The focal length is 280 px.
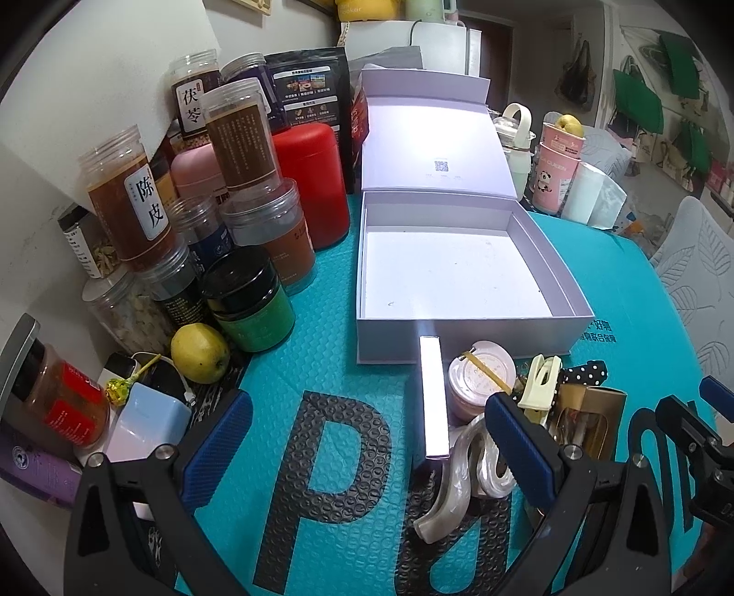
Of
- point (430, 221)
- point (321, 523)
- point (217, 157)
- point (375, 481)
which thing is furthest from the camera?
point (430, 221)

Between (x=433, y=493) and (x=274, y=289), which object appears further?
(x=274, y=289)

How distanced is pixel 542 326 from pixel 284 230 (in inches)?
9.89

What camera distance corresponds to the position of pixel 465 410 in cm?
19.2

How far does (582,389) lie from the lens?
128 mm

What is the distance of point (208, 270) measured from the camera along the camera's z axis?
22.9 cm

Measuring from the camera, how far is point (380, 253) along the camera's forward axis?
0.345 meters

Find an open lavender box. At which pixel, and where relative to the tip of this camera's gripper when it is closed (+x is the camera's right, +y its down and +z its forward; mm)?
(390, 341), offset (20, -10, 91)

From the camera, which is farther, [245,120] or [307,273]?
[307,273]

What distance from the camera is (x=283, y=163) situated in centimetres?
26.4

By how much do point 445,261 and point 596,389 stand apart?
9.44 inches

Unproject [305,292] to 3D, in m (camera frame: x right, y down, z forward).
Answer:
(-0.066, -0.020, 0.309)

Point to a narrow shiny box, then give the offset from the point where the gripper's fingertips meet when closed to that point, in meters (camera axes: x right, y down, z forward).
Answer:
(434, 394), offset (0.045, 0.020, 0.041)

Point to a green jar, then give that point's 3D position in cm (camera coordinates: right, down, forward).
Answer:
(257,311), at (-9.0, 0.2, 22.4)

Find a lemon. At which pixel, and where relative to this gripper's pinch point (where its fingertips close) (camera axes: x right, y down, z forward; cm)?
[200,353], offset (-14.0, 0.2, 7.7)

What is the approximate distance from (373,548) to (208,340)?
21.0cm

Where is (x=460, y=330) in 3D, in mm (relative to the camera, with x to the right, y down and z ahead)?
(74, 16, 209)

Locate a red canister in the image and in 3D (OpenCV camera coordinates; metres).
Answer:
(312,183), at (-0.060, -0.144, 0.293)

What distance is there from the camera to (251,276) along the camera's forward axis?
0.699ft

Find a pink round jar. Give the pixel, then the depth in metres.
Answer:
(482, 381), 0.192 metres

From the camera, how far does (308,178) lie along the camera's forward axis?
287mm

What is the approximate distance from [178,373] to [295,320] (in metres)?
0.142

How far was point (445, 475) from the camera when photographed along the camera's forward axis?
0.518 feet
